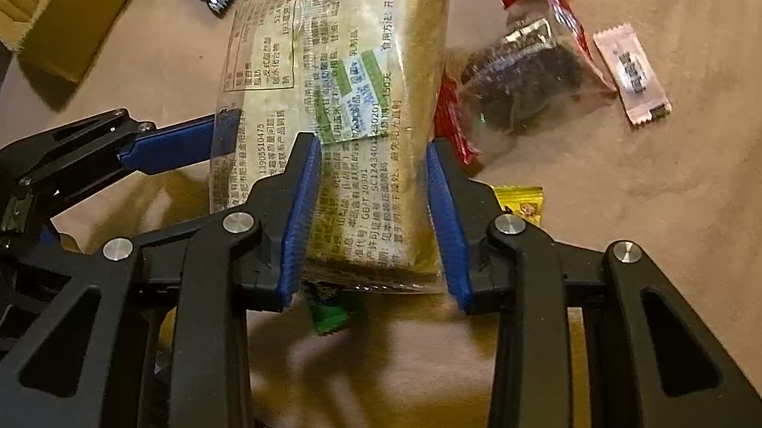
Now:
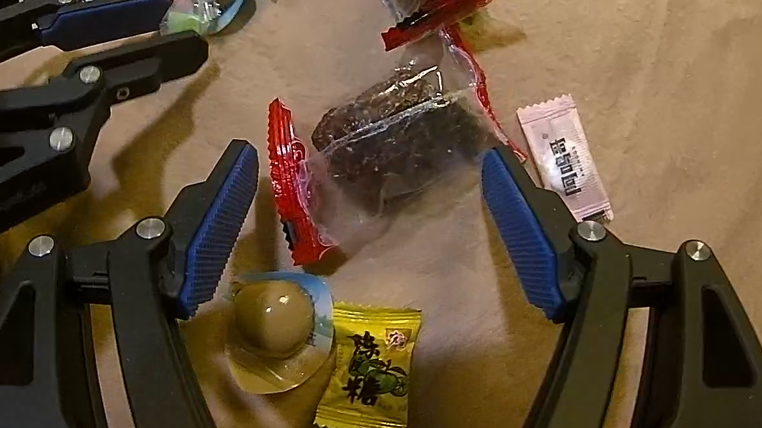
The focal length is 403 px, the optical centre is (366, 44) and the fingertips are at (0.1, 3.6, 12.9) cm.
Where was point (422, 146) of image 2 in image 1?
[538, 76]
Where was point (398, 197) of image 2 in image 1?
[522, 117]
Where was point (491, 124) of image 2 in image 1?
[587, 60]
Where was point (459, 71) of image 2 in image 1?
[562, 23]
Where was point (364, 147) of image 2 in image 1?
[499, 76]
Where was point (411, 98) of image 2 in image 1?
[529, 41]
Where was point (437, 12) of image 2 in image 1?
out of view
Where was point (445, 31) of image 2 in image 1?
out of view
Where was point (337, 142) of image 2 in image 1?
[480, 73]
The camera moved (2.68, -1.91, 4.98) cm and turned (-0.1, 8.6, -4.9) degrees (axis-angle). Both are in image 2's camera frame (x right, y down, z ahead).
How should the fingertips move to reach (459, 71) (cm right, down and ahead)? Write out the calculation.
In image 1: (562, 23)
Lens distortion: large, but it has little effect on this depth
With the camera's turn undone = (562, 23) rotated by (0.1, -8.6, 4.9) degrees = (493, 37)
Parallax in x = 493 - 459 = 34 px
Pixels from centre = 493 - 366 = 127 px
Depth = (focal length * move right - pixels from centre * move ahead) / parallax = (403 * 2.68 - 127 * 4.98) / 34 = (1080.04 - 632.46) / 34 = 447.58 / 34 = 13.2 cm
Right of the camera = (x - centre x) * depth / focal length = (459 - 366) * 13.2 / 403 = 3.0 cm
Down from the camera = (y - centre y) * depth / focal length = (71 - 44) * 13.2 / 403 = 0.9 cm
Offset = (right, down, depth) - fingertips = (3.0, 0.9, 13.2) - (0.1, 3.6, 12.9) = (2.9, -2.7, 0.3) cm
Between the fingers? no
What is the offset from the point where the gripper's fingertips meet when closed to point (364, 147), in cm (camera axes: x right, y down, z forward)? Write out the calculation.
In image 1: (499, 76)
Lens distortion: small
With the camera's turn undone = (499, 76) rotated by (0.1, -8.6, 4.9) degrees = (432, 82)
Parallax in x = 432 - 364 = 68 px
Pixels from centre = 432 - 366 = 66 px
Depth = (focal length * move right - pixels from centre * move ahead) / parallax = (403 * 2.68 - 66 * 4.98) / 68 = (1080.04 - 328.68) / 68 = 751.36 / 68 = 11.0 cm
Right of the camera = (x - centre x) * depth / focal length = (364 - 366) * 11.0 / 403 = -0.1 cm
Down from the camera = (y - centre y) * depth / focal length = (147 - 44) * 11.0 / 403 = 2.8 cm
Offset = (right, down, depth) - fingertips = (-0.1, 2.8, 11.0) - (0.1, 3.6, 12.9) = (-0.2, -0.8, -1.9) cm
Between the fingers? maybe
